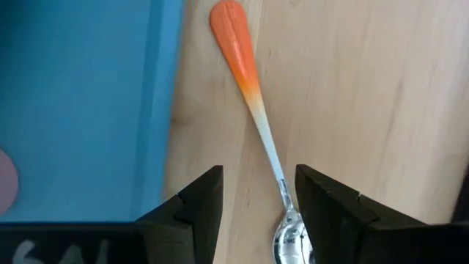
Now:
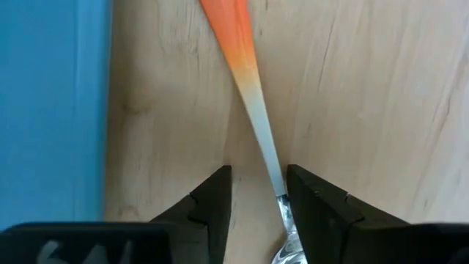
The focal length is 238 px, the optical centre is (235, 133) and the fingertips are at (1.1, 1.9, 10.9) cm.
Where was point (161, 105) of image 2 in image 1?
[199, 120]
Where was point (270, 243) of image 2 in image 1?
[274, 219]
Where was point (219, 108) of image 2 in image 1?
[238, 122]
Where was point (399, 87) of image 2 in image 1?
[360, 106]
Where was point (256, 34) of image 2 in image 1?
[263, 72]
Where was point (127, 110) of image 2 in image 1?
[175, 123]
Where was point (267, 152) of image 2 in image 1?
[272, 151]
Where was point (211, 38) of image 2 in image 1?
[231, 76]
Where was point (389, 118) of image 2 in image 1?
[355, 128]
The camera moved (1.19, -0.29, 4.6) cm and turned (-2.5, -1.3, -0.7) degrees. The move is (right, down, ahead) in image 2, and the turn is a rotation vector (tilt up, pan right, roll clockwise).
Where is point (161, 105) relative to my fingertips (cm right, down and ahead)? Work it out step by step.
Same point in image 1: (199, 120)
Lens distortion: small
Corrected for the turn = (199, 120) rotated by (2.5, 1.3, 0.7) degrees = (205, 109)
Parallax in x = 205 - 161 = 44 px
Pixels from centre = 205 - 235 = -30 px
Depth = (focal length * move right - pixels from centre * move ahead) / parallax = (238 * 1.19 - (-30) * 4.6) / 44 = (283.22 - (-138)) / 44 = 421.22 / 44 = 9.6 cm
Right of the camera = (x - centre x) * depth / focal length = (161 - 235) * 9.6 / 238 = -3.0 cm
Down from the camera = (y - centre y) * depth / focal length = (105 - 133) * 9.6 / 238 = -1.1 cm
Offset = (right, down, depth) - fingertips = (-3.0, -1.1, 9.6) - (1.1, 1.9, 10.9) = (-4.1, -3.0, -1.3) cm
If I closed now, would that point be between the fingertips? no
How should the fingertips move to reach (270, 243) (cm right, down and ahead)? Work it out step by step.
Same point in image 1: (274, 219)
Lens distortion: small
Corrected for the turn = (274, 219) rotated by (2.5, 1.3, 0.7) degrees = (278, 208)
Parallax in y = 208 - 243 = -35 px
Pixels from centre = 208 - 133 = 75 px
Depth = (focal length * move down - pixels from centre * move ahead) / parallax = (238 * (-0.29) - 75 * 4.6) / (-35) = (-69.02 - 345) / (-35) = -414.02 / (-35) = 11.8 cm
Right of the camera = (x - centre x) * depth / focal length = (270 - 235) * 11.8 / 238 = 1.7 cm
Down from the camera = (y - centre y) * depth / focal length = (243 - 133) * 11.8 / 238 = 5.5 cm
Offset = (right, down, depth) - fingertips = (1.7, 5.5, 11.8) - (1.1, 1.9, 10.9) = (0.6, 3.6, 0.9) cm
If I closed now, would that point be between the fingertips? no
